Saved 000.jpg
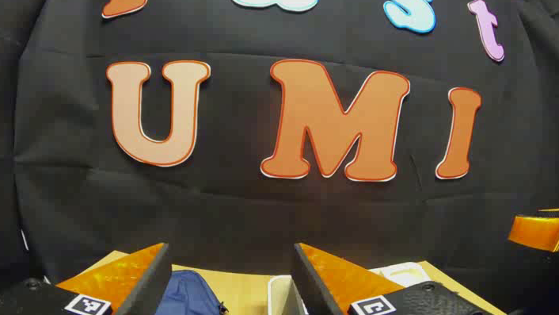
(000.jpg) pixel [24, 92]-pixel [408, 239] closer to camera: pixel [24, 92]
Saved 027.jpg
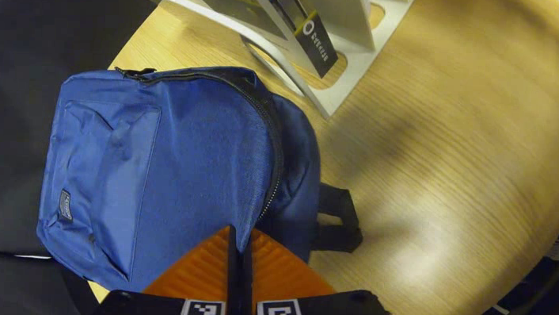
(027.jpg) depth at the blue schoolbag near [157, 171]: 8.4 in
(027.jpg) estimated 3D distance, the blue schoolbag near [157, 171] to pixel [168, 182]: 0.9 in
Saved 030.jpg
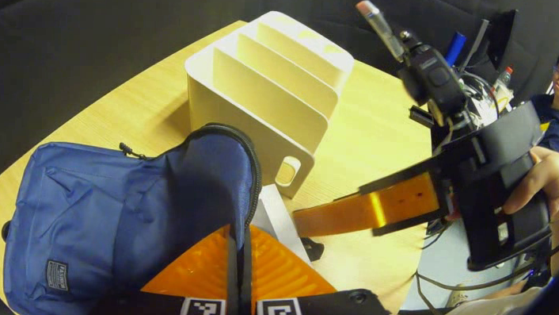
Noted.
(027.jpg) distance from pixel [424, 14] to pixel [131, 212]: 16.3 in
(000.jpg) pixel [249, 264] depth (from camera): 29.4 in
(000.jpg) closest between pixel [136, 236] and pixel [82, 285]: pixel [82, 285]
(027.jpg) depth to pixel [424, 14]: 8.6 in
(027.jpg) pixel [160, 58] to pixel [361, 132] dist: 14.4 in
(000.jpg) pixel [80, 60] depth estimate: 20.6 in
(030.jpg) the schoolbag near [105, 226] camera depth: 10.1 in
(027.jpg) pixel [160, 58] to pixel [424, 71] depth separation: 6.5 in
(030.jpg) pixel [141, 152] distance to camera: 17.1 in
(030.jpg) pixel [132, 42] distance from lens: 16.9 in
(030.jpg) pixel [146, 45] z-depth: 19.0 in
